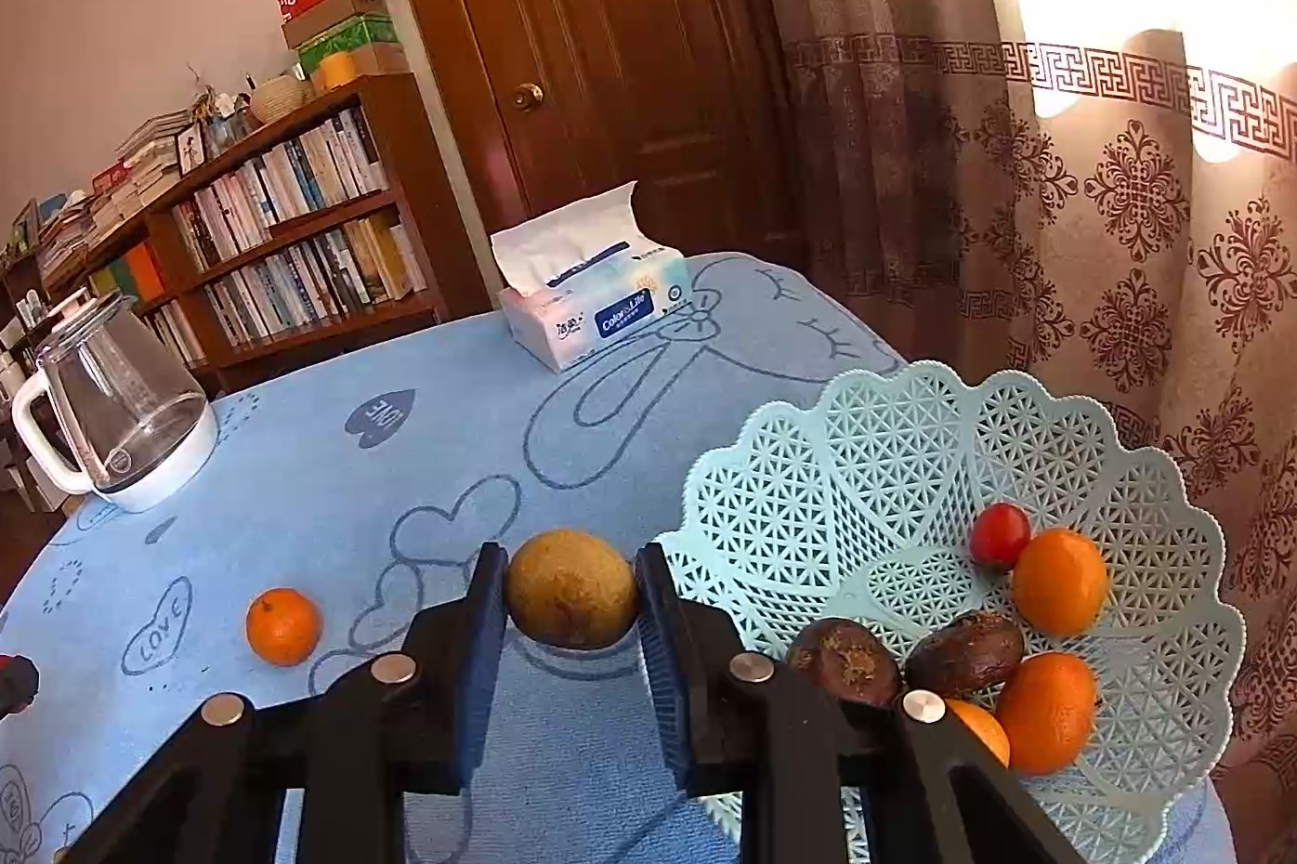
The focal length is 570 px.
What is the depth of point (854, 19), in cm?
62.3
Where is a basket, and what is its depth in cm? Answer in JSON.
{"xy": [899, 461], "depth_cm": 21.8}
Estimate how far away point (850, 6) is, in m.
0.61
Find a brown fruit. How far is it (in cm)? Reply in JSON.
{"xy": [571, 588], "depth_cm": 10.8}
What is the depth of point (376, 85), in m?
1.02
